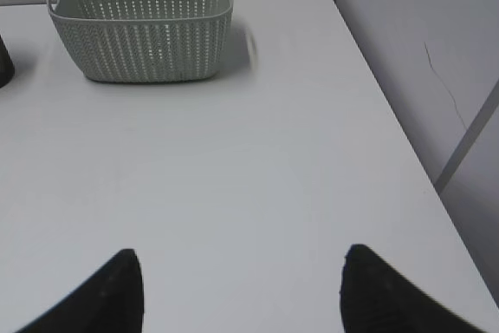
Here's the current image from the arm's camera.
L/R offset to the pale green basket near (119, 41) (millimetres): 125 left
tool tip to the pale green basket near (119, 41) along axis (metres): 0.381
